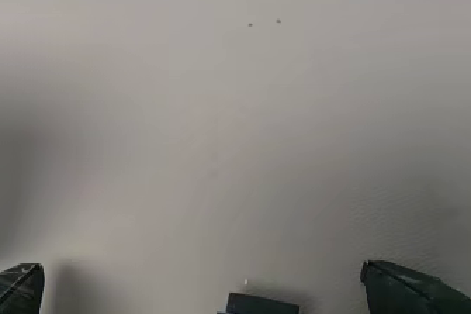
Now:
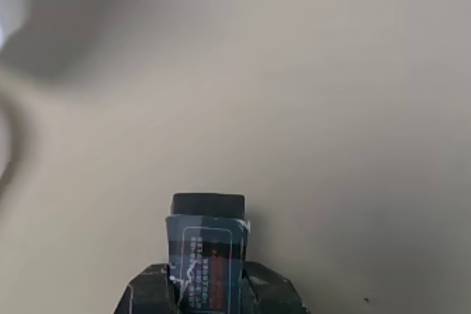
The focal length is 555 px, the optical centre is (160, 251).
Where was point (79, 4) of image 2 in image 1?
out of view
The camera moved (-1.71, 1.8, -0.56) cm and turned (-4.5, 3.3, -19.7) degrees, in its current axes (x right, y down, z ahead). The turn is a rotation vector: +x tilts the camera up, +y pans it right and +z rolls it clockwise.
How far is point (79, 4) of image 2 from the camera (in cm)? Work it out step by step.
In image 1: out of view, so can't triangulate
Depth ≈ 14.0 cm
